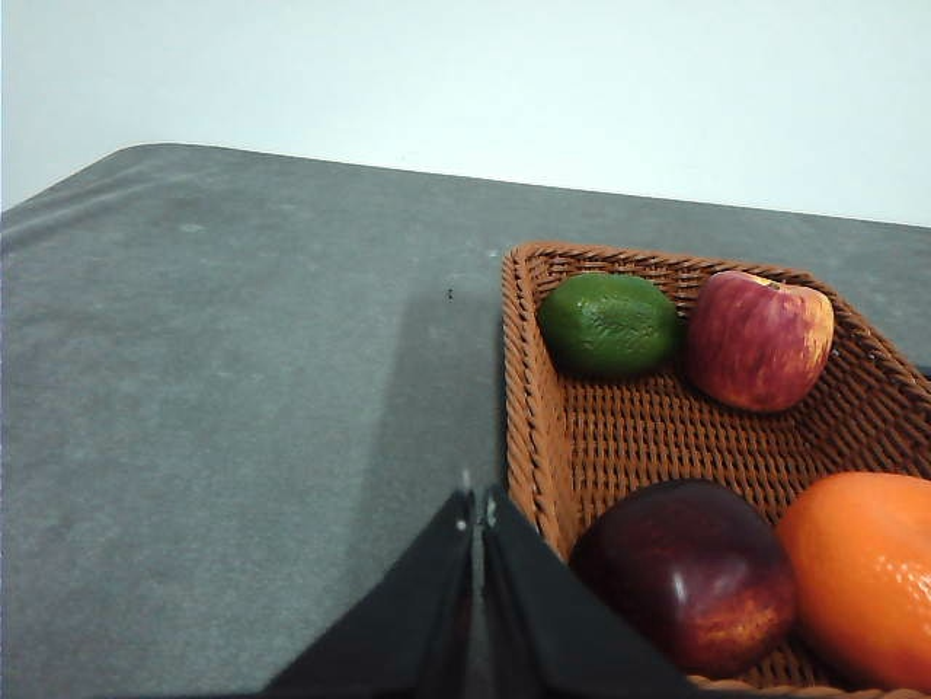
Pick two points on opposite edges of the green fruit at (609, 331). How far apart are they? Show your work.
Actual size: about 6.0 cm
Edge pixels: (609, 273), (609, 380)
Size in the image = 380 - 273 = 107 px
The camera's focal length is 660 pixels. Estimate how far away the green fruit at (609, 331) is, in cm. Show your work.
Distance from the camera = focal length * actual size / size in the image = 660 * 6.0 / 107 = 37.0 cm
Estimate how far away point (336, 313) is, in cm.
43.3
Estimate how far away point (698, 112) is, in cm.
68.5
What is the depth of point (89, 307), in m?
0.404
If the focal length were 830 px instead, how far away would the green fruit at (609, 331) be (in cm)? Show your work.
Distance from the camera = focal length * actual size / size in the image = 830 * 6.0 / 107 = 46.5 cm
